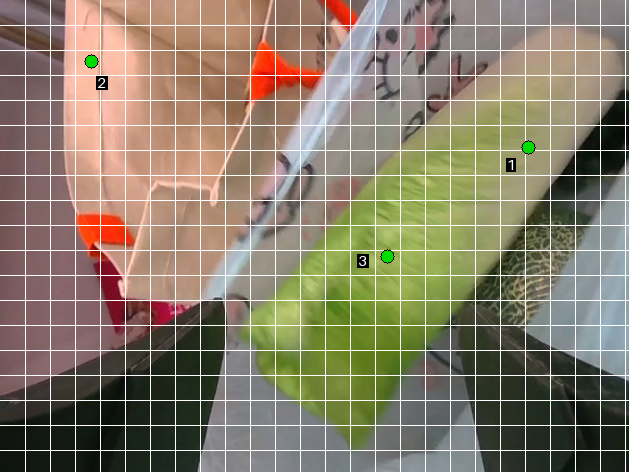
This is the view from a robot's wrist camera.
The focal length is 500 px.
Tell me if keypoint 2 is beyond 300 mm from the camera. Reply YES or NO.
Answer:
YES
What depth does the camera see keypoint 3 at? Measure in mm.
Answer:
227 mm
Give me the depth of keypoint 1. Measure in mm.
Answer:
235 mm
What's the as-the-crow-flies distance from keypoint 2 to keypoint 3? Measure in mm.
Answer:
364 mm
